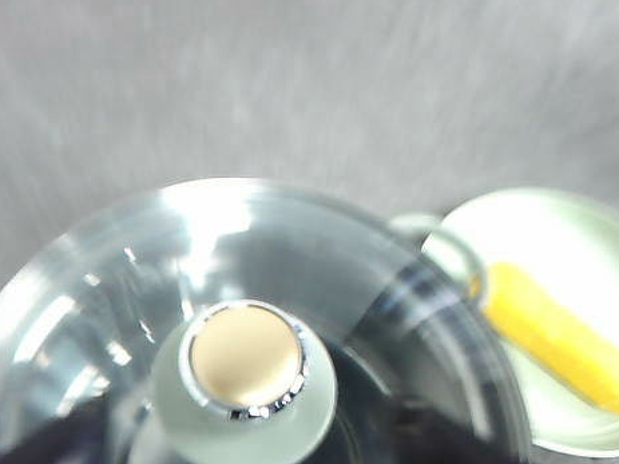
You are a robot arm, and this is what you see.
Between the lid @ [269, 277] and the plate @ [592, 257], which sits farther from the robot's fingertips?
plate
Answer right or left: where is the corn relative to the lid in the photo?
right
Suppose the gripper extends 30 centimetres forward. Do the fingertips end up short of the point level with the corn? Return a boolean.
False
